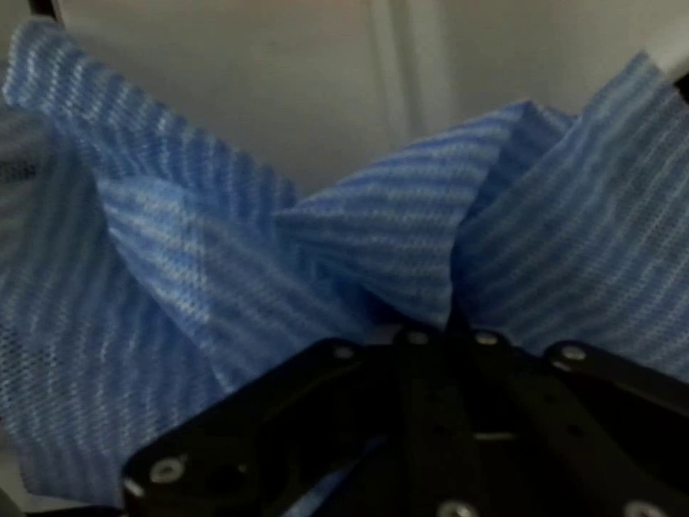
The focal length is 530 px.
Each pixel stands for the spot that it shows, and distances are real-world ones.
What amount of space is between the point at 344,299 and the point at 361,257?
0.048 feet

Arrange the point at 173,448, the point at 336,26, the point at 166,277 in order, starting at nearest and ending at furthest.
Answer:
the point at 173,448 < the point at 166,277 < the point at 336,26

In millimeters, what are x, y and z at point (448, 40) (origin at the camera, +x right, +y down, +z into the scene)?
(35, -74, 181)

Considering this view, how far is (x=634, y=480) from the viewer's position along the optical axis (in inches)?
3.01

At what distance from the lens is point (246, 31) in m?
0.165

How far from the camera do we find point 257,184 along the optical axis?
140mm

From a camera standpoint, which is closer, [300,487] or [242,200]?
[300,487]

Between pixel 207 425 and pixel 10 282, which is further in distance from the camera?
pixel 10 282

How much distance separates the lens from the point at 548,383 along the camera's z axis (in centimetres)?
10.4

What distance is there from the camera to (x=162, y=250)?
13.7cm

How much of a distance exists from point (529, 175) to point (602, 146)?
2.0cm

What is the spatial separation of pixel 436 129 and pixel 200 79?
8.0 centimetres

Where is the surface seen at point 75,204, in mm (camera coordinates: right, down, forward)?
(-80, -16, 153)

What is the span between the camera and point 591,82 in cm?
18.4

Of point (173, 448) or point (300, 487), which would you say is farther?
point (300, 487)

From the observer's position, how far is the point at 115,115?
0.140 metres

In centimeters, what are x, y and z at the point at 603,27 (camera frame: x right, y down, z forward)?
(8.6, -7.7, 18.0)

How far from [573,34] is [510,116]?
0.226ft

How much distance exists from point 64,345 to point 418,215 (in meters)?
0.105

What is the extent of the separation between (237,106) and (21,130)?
64mm

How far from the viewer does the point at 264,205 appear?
0.458 feet

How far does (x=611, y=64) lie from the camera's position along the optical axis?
0.600ft

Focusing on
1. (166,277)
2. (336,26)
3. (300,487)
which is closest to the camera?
(300,487)
